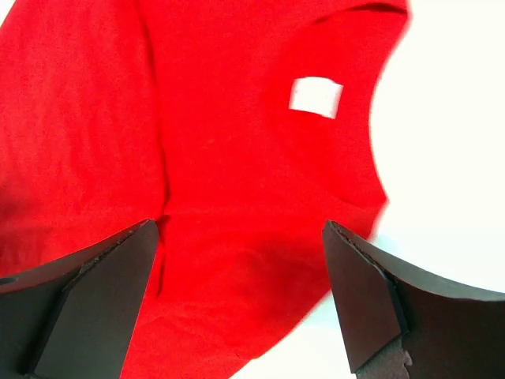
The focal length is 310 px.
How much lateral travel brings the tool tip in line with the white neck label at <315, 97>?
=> Right 53 mm
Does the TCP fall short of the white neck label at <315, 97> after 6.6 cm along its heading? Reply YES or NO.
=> YES
